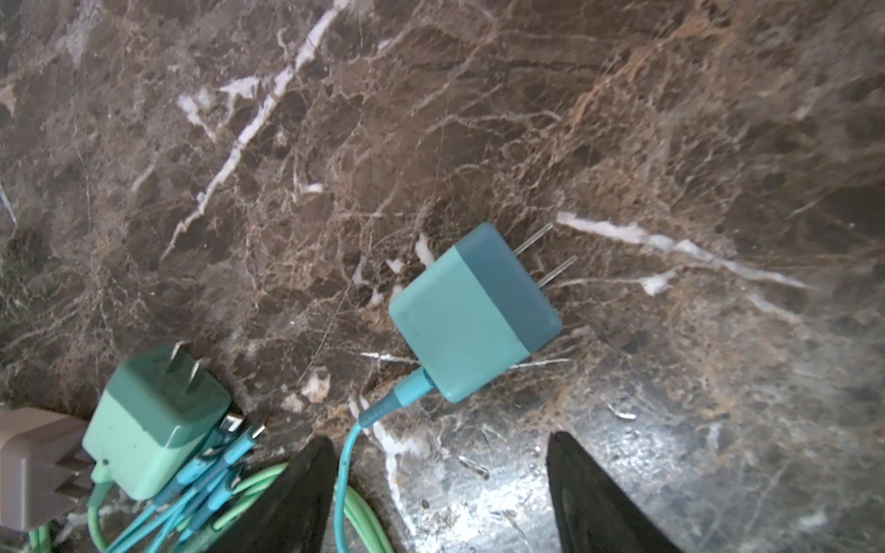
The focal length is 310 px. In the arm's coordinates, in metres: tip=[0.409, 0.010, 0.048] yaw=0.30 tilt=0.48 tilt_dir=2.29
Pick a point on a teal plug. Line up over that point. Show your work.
Teal plug: at (474, 317)
Spot straight below the gripper: (456, 399)
Gap right in the picture ≈ 0.010 m
Gap up in the picture ≈ 0.037 m
Picture right, in the arm's axes = (cos(yaw), sin(yaw)) = (cos(0.30), sin(0.30)) = (0.955, 0.296)
Picture up, in the arm's axes = (-sin(yaw), cos(yaw)) = (-0.296, 0.955)
Move = gap right × picture right + gap up × picture up = 0.010 × (0.955, 0.296) + 0.037 × (-0.296, 0.955) = (-0.001, 0.038) m
Goal = tip + move = (0.409, 0.010) + (-0.001, 0.038) = (0.408, 0.048) m
Distance to move = √((-0.001)² + 0.038²) = 0.038 m
Already lined up (within 0.02 m)? 0.038 ≥ 0.02, so no
